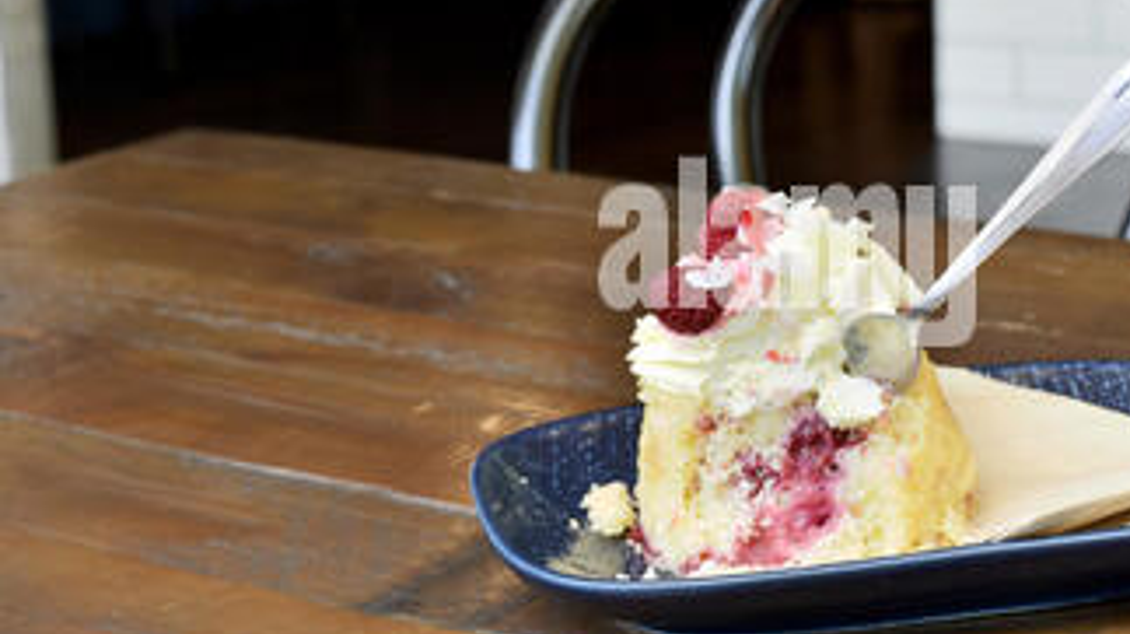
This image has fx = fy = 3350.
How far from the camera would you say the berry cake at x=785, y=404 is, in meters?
Approx. 0.929 meters
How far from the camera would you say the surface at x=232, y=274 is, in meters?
Approx. 1.299 meters
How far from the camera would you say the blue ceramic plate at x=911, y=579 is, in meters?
Approx. 0.901 meters
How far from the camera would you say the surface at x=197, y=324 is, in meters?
Approx. 1.230 meters
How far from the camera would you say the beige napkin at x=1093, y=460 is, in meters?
Approx. 0.980 meters
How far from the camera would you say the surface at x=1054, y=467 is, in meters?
Approx. 0.979 meters
